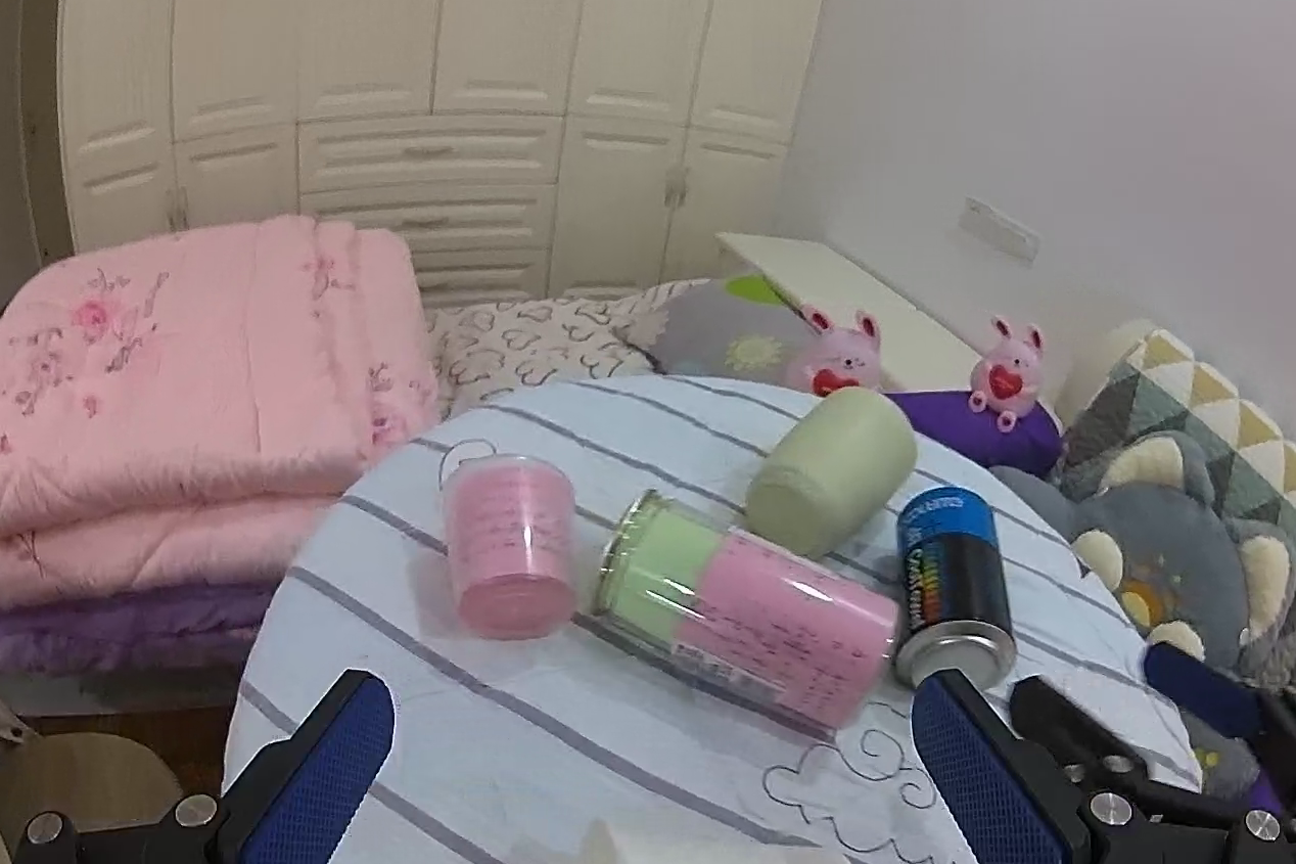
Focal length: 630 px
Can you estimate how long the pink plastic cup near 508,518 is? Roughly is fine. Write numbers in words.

nine centimetres

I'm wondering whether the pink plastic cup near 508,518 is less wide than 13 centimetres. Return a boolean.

true

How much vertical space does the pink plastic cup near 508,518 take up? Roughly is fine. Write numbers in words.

six centimetres

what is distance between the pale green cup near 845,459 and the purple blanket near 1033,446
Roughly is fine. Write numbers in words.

seventy-two centimetres

